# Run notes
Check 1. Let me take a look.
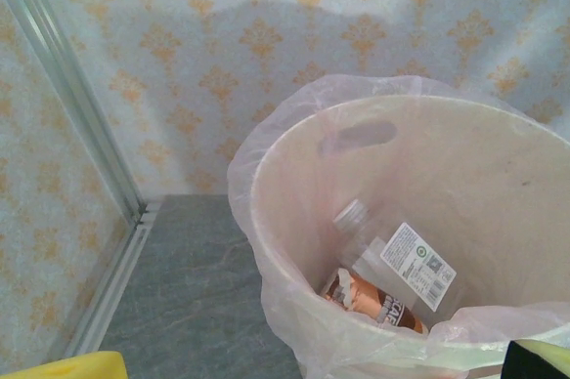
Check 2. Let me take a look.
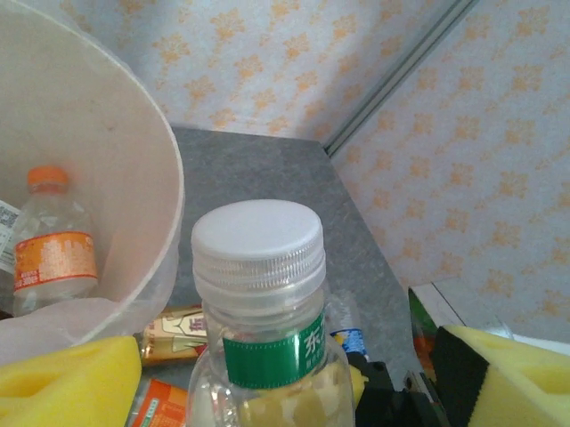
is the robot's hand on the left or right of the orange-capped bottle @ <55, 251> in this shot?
right
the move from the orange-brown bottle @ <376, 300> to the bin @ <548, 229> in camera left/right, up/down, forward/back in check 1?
right by 14.0 cm, up by 7.1 cm and back by 4.6 cm
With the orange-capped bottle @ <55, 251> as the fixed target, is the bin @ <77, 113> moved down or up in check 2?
down
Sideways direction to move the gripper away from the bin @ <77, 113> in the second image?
right
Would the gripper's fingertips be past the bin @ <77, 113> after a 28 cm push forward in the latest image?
yes
